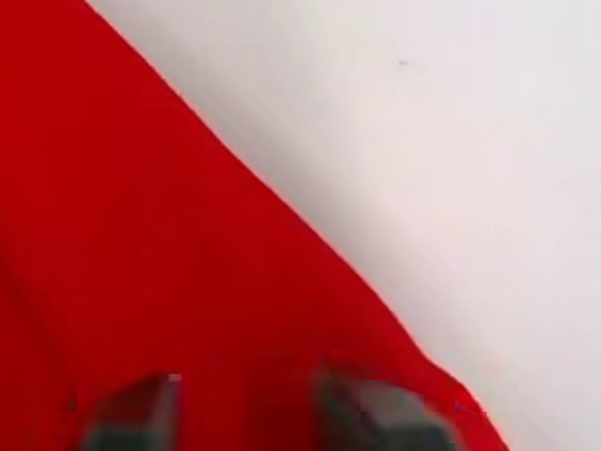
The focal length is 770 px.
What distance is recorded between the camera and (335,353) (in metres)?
0.106

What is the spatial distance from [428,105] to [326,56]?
20 millimetres

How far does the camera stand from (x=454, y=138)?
0.128 meters

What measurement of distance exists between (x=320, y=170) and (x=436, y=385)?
40 millimetres

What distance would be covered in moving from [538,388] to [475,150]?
3.9 centimetres

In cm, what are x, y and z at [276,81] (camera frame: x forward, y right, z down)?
(13.5, -0.4, -2.4)

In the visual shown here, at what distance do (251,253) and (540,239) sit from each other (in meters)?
0.043

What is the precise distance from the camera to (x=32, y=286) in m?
0.109

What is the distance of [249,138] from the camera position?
5.13 inches

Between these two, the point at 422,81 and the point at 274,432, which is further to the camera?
the point at 422,81

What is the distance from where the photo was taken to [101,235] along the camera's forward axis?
11.3 centimetres

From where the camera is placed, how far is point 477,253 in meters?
0.119

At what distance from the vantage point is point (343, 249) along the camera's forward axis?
120 mm

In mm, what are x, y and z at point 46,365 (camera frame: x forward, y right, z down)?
(104, -36, 20)

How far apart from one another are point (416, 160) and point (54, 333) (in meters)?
0.062

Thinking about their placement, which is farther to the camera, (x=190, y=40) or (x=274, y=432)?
(x=190, y=40)

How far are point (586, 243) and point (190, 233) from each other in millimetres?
58

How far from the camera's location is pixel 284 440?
0.097 meters

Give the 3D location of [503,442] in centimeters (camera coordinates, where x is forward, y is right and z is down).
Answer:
(10.7, 2.7, 3.0)

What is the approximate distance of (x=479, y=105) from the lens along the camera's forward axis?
13.1 centimetres
